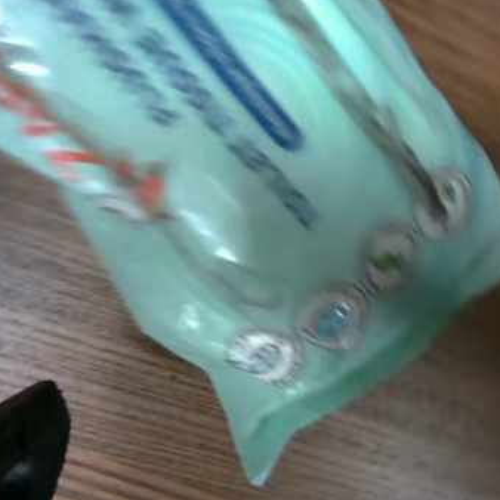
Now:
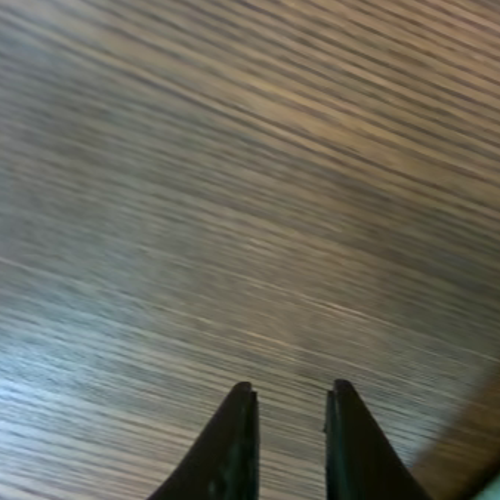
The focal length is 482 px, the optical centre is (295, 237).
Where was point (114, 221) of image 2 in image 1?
hidden
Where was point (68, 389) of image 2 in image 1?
out of view
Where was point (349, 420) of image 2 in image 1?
on the gripper
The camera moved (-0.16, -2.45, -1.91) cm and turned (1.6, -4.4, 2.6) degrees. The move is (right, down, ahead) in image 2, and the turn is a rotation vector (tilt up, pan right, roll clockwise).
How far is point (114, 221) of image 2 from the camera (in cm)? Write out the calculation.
Same point in image 1: hidden, so can't triangulate
Depth by eye ≈ 12.6 cm
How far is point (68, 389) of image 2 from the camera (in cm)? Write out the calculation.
Same point in image 1: out of view, so can't triangulate
Depth by eye ≈ 13.6 cm
